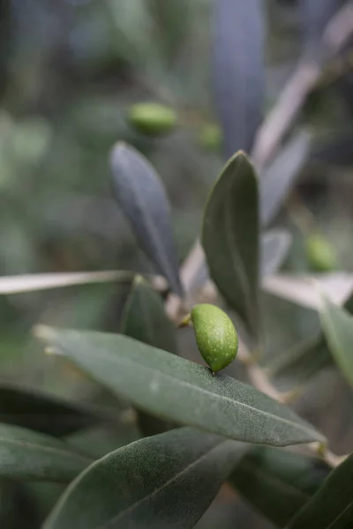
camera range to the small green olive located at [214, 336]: 162 mm
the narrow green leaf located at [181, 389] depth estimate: 146 mm
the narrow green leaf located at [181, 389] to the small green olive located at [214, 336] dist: 19 mm
